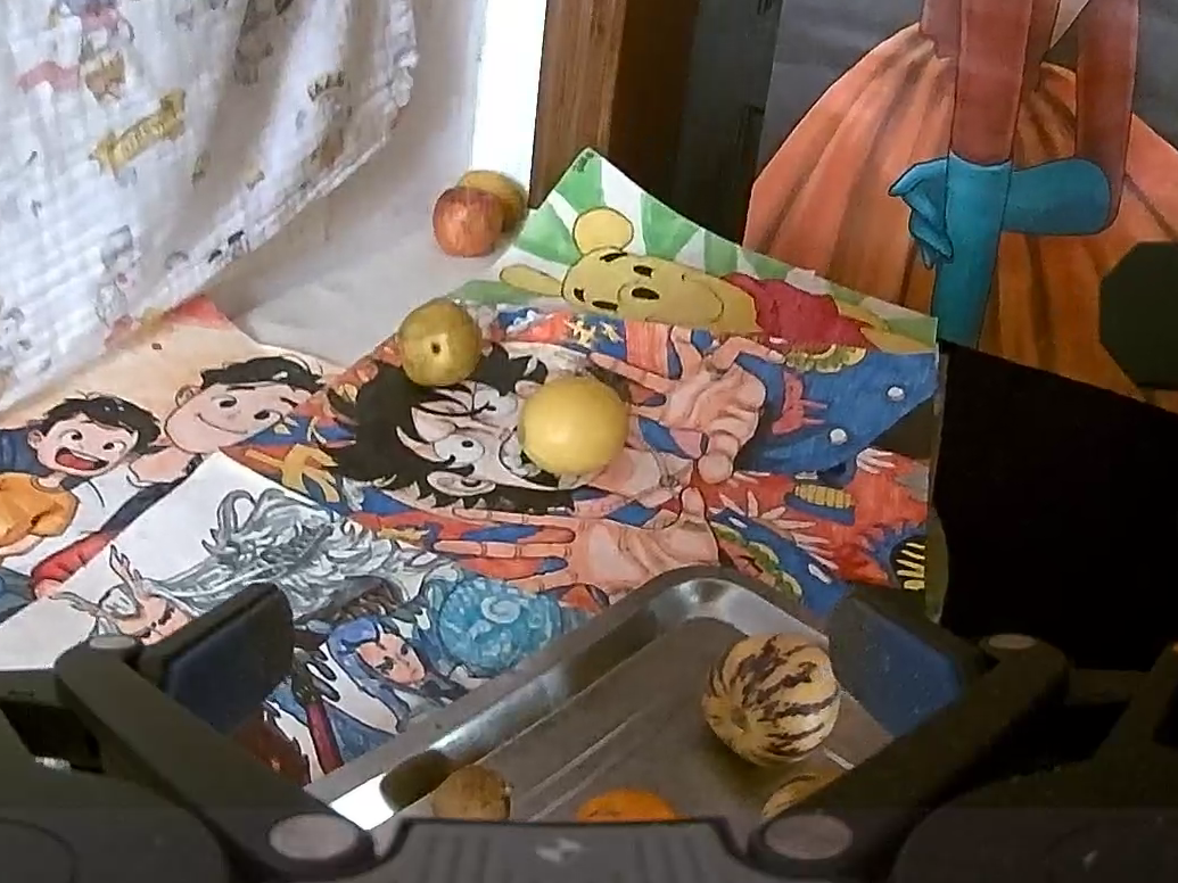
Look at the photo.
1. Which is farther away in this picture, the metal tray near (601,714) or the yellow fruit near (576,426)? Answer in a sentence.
Given the metal tray near (601,714) and the yellow fruit near (576,426), the farther one from the lens is the yellow fruit.
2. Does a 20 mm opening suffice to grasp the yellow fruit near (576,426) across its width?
no
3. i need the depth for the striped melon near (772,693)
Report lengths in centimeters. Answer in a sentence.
The striped melon near (772,693) is at a depth of 28.5 cm.
